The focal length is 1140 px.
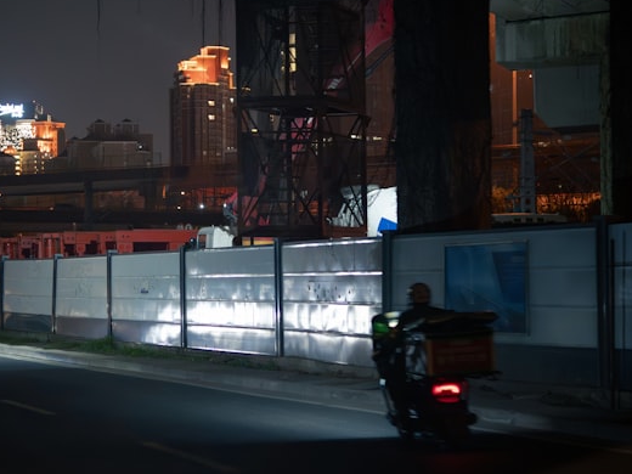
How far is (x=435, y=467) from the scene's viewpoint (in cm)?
1108

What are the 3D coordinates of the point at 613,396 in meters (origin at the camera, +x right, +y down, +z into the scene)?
(3.84, 2.08, 15.21)

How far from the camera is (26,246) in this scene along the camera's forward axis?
59381mm

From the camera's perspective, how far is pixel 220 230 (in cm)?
4967

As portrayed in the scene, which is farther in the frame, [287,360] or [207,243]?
[207,243]

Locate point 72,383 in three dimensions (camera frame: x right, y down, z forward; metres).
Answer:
(-4.46, 2.69, 20.57)

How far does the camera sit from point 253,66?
135 feet

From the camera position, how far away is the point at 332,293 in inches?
816

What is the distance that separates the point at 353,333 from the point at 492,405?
5317 mm

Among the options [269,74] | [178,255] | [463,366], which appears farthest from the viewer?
[269,74]

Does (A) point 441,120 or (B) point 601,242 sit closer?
(B) point 601,242

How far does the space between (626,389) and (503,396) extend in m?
1.76

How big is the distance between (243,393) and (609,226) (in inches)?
261

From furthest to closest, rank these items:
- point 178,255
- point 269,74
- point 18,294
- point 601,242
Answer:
point 269,74
point 18,294
point 178,255
point 601,242

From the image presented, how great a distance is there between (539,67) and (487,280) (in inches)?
678

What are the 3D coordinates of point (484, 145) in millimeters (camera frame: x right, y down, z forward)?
(2944, -1610, 20525)

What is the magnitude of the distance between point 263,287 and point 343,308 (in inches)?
117

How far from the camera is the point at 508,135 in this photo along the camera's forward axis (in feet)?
244

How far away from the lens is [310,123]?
45.7m

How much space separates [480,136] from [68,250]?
4002 cm

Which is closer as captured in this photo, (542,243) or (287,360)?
(542,243)

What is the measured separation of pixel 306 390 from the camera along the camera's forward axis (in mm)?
18240

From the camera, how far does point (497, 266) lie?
17.3 m
